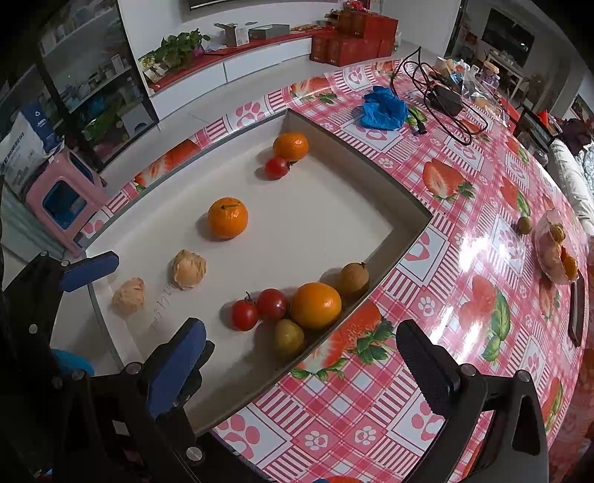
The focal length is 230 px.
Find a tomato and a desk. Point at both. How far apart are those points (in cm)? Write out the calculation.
Tomato: at (276, 167), depth ≈ 21.7 cm
Desk: at (463, 207), depth ≈ 22.8 cm
Offset across the image ≈ 22.9 cm
Depth offset = 22.8 − 21.7 = 1.1 cm
Straight-line distance = √(offset across the image² + depth offset²) = √(22.9² + 1.1²) = 22.9 cm
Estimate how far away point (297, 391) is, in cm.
15.3
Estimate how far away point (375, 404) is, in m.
0.147
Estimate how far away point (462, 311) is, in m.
0.178
